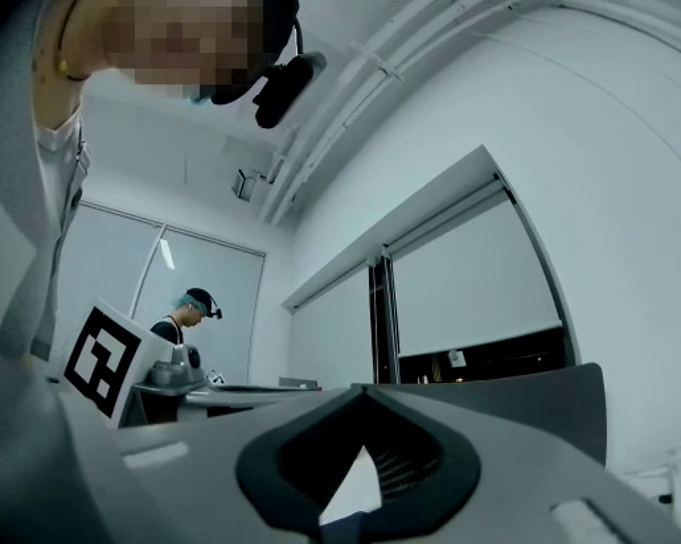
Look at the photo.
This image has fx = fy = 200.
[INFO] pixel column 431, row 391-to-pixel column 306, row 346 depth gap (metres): 1.24
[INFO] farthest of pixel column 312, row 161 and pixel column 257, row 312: pixel column 257, row 312
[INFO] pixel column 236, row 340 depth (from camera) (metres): 1.79
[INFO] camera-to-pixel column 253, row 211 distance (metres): 2.45
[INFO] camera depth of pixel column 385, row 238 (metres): 1.11
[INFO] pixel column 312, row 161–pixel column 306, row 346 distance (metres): 1.66
